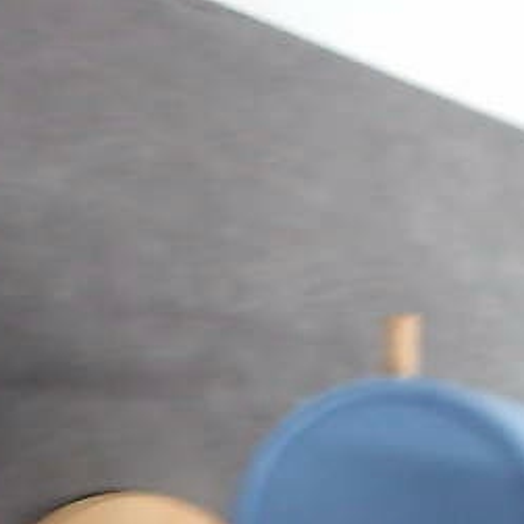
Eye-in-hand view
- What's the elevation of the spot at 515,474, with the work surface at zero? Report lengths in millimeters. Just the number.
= 259
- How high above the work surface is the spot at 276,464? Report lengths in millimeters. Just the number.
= 222
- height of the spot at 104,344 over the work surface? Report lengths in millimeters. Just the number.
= 0
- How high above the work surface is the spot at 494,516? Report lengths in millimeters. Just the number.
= 254
